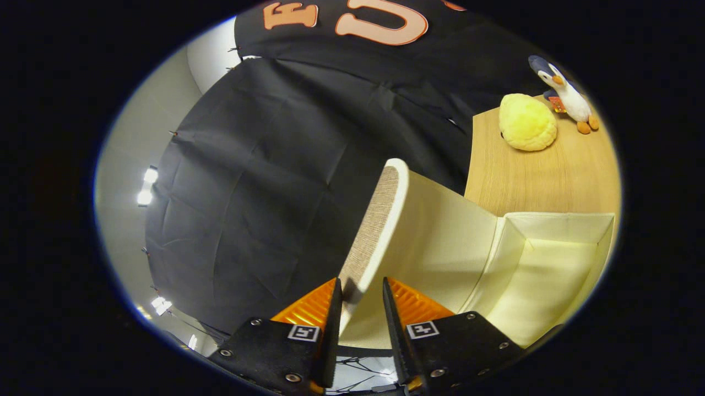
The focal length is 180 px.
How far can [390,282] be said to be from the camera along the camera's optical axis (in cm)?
12.8

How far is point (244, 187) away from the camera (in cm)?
62.0

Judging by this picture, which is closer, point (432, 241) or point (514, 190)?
point (432, 241)

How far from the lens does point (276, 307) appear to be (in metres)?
0.623

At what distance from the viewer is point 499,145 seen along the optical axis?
36.9cm

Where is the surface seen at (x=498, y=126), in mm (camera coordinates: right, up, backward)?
(421, 273, -369)

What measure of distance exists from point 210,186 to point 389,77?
953mm

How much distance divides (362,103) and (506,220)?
2.503ft

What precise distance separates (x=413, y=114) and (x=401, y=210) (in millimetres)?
757

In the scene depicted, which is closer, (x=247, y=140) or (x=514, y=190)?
(x=514, y=190)

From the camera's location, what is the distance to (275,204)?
25.54 inches

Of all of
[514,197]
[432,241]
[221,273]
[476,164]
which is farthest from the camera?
[221,273]

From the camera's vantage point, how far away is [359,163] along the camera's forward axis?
0.715 m

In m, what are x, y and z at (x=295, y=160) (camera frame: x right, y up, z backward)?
(-0.251, 0.201, -0.666)

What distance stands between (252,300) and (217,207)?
499 mm

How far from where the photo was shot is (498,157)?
14.55 inches

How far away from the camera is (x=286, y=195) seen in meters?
0.658
